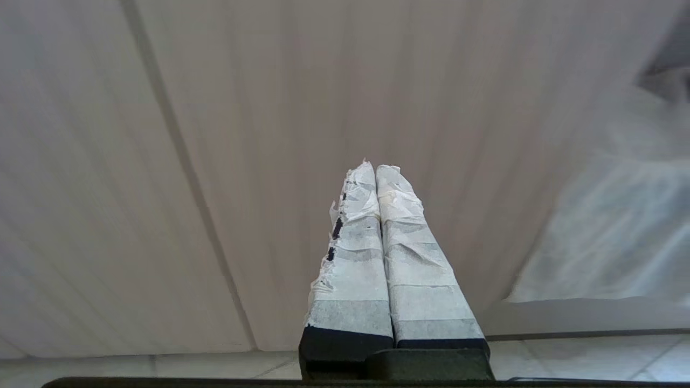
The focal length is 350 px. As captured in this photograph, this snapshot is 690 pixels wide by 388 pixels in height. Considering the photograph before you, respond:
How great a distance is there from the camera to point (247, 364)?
0.691m

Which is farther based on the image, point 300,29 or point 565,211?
point 565,211

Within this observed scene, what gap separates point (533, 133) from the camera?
33.9cm

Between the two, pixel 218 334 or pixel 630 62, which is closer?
pixel 630 62

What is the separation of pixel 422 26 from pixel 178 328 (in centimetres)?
59.4

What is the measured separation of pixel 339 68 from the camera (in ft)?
0.934

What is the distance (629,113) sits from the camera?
519 mm

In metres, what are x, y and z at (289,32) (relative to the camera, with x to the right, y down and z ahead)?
(-0.042, -0.124, 0.263)

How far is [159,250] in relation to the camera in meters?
0.438

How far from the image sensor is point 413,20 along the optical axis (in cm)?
26.1

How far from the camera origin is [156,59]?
0.894 ft

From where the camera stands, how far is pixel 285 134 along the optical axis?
1.071 feet

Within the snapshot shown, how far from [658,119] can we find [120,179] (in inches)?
28.03

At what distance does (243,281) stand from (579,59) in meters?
0.456

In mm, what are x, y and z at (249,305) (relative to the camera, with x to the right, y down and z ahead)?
(-148, 167, 541)

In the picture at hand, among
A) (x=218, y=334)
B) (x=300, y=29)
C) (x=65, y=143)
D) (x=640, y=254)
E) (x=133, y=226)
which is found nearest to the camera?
(x=300, y=29)

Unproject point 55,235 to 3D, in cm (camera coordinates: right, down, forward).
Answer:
(-34.3, 4.4, 41.1)

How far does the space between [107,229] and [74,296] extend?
0.627 feet

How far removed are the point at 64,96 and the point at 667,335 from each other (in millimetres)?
1113

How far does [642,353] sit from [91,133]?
1035mm

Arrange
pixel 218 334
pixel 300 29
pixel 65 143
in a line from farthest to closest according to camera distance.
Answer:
pixel 218 334, pixel 65 143, pixel 300 29

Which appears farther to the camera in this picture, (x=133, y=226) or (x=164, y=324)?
(x=164, y=324)

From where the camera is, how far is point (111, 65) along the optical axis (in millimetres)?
274
